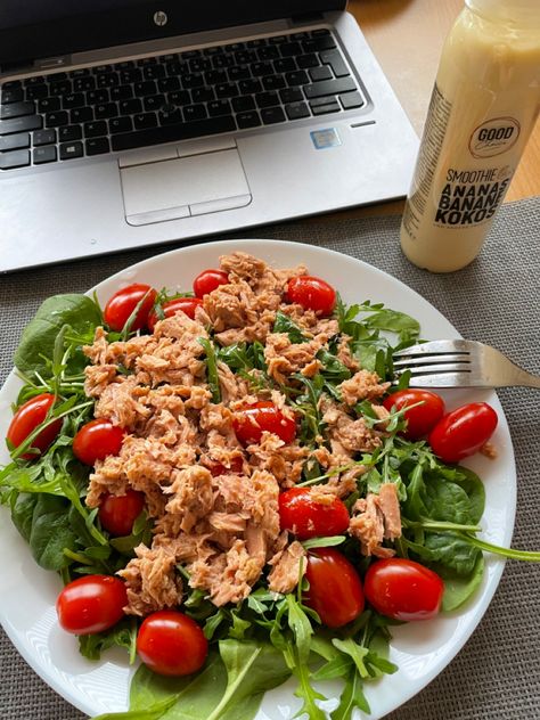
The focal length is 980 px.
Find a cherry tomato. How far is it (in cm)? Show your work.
Pixel: (333, 587)
Endpoints: (320, 548), (344, 624)
Apparent span = √((344 - 320)² + (624 - 548)²) = 80 px
Physical span ≈ 3.6 cm
Depth = focal length · physical span / apparent span = 980 · 3.6 / 80 = 44.1 cm
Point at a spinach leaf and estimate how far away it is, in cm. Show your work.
Pixel: (51, 329)
Endpoints: (16, 366), (87, 296)
Apparent span = √((87 - 16)² + (366 - 296)²) = 100 px
Physical span ≈ 5.3 cm
Depth = focal length · physical span / apparent span = 980 · 5.3 / 100 = 51.9 cm
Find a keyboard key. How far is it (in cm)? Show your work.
Pixel: (173, 132)
Endpoints: (112, 144), (235, 123)
Apparent span = √((235 - 112)² + (144 - 123)²) = 125 px
Physical span ≈ 8.0 cm
Depth = focal length · physical span / apparent span = 980 · 8.0 / 125 = 62.7 cm
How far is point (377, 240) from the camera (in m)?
0.61
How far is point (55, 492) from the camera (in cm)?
46.1
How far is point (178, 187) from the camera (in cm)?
61.1
